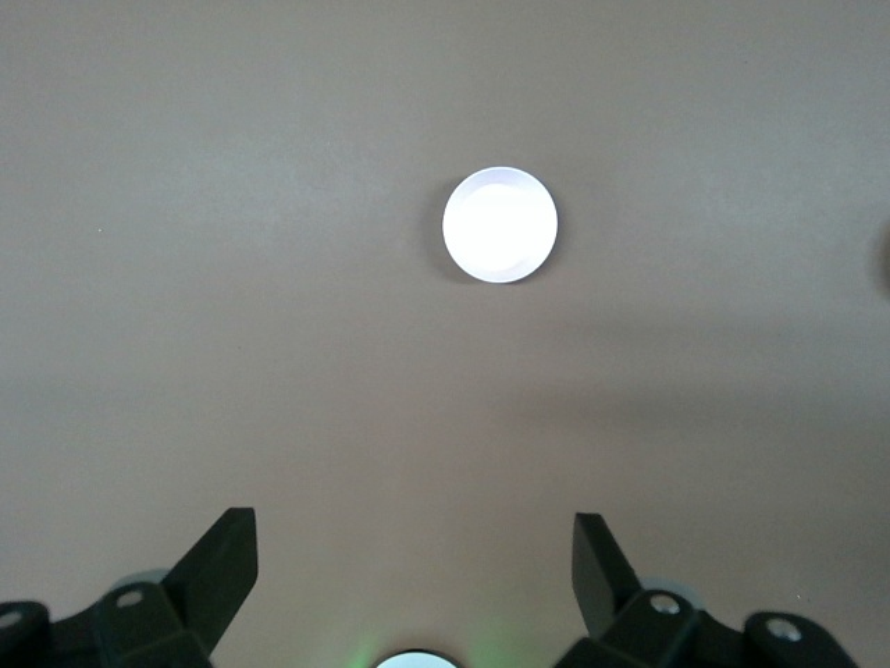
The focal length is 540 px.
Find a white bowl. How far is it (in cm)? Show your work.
Location: (499, 223)
Opposite edges: (442, 225), (558, 225)
Apparent size = 558 - 442 = 116 px
Real size ≈ 12.4 cm
Distance = focal length · real size / apparent size = 540 · 12.4 / 116 = 57.7 cm
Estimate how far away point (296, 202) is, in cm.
60.9
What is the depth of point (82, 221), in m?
0.618
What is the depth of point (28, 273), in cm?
63.0
